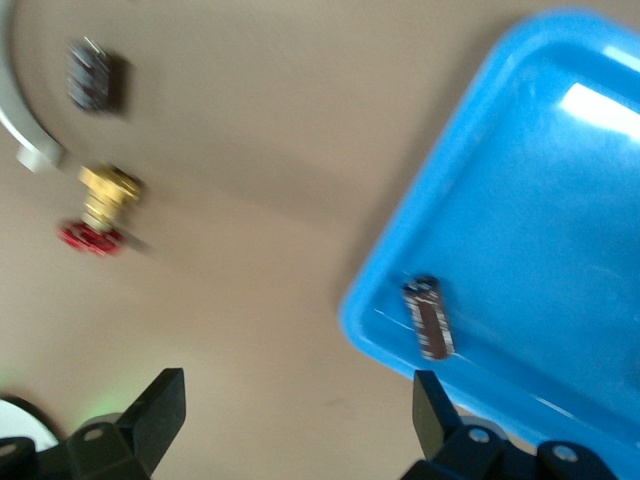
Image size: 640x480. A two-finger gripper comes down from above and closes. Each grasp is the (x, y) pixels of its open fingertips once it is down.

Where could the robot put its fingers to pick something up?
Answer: [[91, 158], [128, 251]]

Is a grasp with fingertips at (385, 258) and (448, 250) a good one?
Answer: No

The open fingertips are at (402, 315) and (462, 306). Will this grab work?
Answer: Yes

